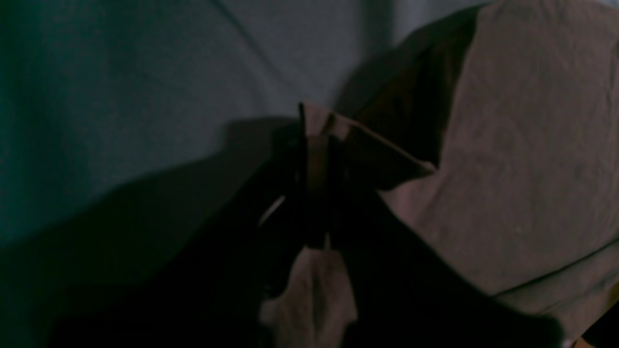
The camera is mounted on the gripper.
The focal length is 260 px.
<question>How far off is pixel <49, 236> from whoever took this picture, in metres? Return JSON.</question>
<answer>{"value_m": 0.103}</answer>
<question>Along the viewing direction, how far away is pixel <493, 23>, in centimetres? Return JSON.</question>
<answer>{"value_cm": 13.9}</answer>
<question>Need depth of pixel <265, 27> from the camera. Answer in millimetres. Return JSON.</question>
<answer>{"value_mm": 107}</answer>
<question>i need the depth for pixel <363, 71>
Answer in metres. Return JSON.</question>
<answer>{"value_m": 0.124}</answer>
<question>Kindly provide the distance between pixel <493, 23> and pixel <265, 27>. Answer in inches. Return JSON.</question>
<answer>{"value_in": 4.8}</answer>
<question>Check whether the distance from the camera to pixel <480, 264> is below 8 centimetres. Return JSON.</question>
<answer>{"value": false}</answer>
